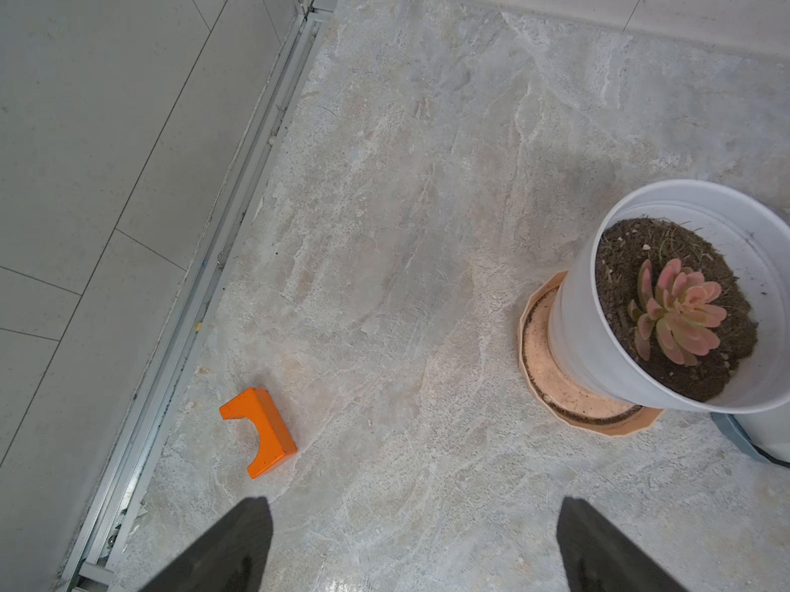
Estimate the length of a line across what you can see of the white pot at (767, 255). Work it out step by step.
Actual span ~ 13.5 cm
Edges: (684, 409), (701, 181)
Apparent span = sqrt((701 - 684)**2 + (409 - 181)**2) = 229 px
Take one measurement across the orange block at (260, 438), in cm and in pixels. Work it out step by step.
Actual span ~ 5.9 cm
Edges: (239, 395), (275, 466)
Apparent span = sqrt((275 - 239)**2 + (466 - 395)**2) = 80 px
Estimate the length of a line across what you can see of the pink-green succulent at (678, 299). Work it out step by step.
Actual span ~ 5.6 cm
Edges: (671, 360), (682, 267)
Apparent span = sqrt((682 - 671)**2 + (360 - 267)**2) = 94 px
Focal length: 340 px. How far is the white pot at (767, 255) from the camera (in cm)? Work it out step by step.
Distance = focal length * actual span / apparent span = 340 * 13.5 / 229 = 20.0 cm
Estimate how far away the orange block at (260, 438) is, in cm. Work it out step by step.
Distance = focal length * actual span / apparent span = 340 * 5.9 / 80 = 25.1 cm
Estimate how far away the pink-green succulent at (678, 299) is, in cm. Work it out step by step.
Distance = focal length * actual span / apparent span = 340 * 5.6 / 94 = 20.3 cm
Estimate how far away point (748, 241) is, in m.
0.215
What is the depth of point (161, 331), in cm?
34.8
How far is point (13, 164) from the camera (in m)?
0.214
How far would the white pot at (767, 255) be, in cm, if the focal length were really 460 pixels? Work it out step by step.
Distance = focal length * actual span / apparent span = 460 * 13.5 / 229 = 27.1 cm
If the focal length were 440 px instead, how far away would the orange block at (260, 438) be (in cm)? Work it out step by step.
Distance = focal length * actual span / apparent span = 440 * 5.9 / 80 = 32.5 cm
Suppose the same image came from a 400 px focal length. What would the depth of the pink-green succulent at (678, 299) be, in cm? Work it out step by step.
Distance = focal length * actual span / apparent span = 400 * 5.6 / 94 = 23.8 cm
